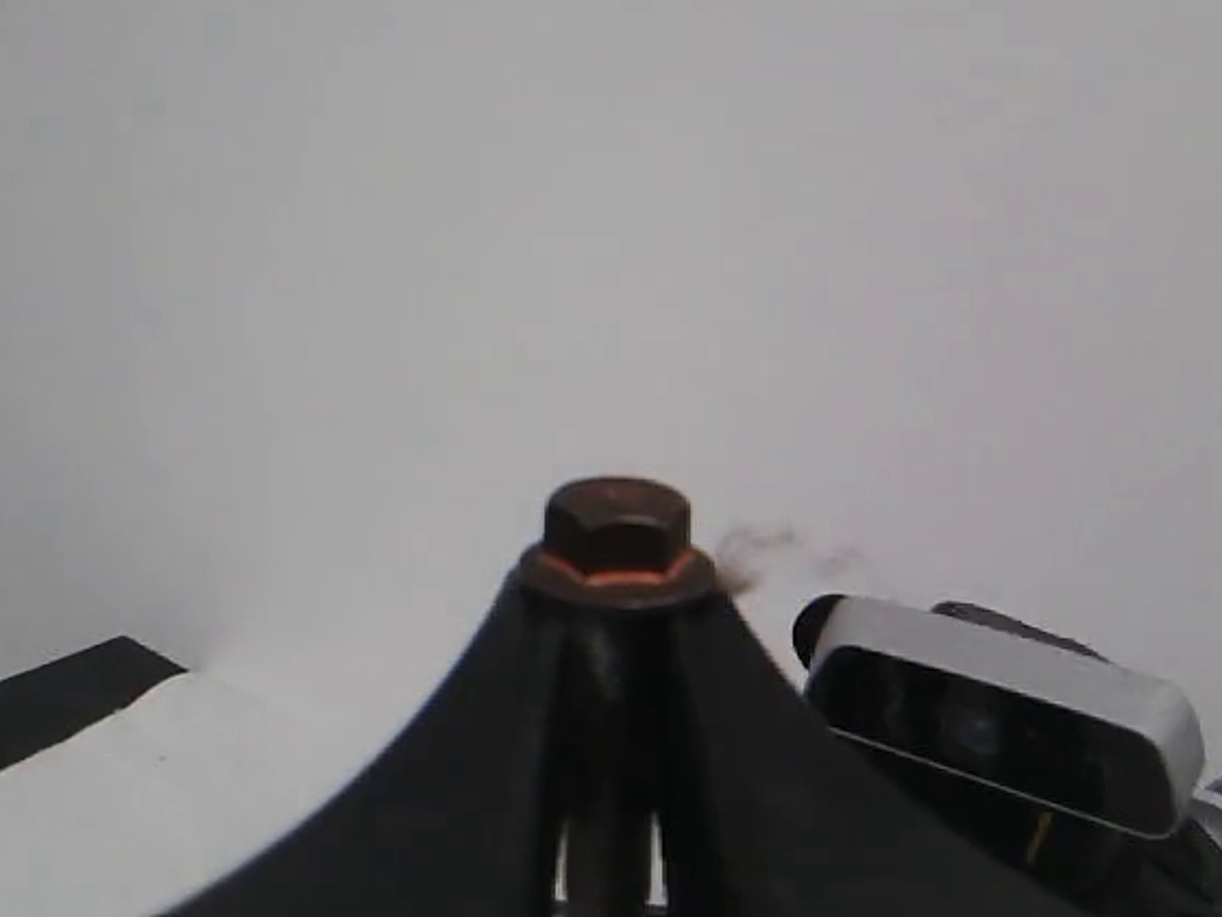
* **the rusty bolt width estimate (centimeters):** 1.5
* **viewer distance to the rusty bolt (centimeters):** 11.0
